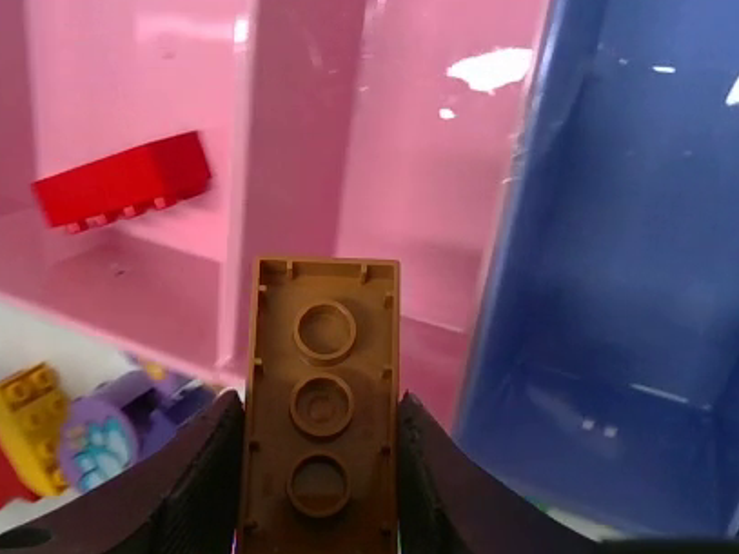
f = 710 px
point <640, 458> vs point <166, 189> closest	point <640, 458>
nearer to lens (point <612, 98> / point <68, 544>)	point <68, 544>
farther item, point <485, 6> vs point <37, 347>	point <37, 347>
viewer distance to point <269, 68>	20 centimetres
Euclidean point <37, 347>–point <640, 458>	30 centimetres
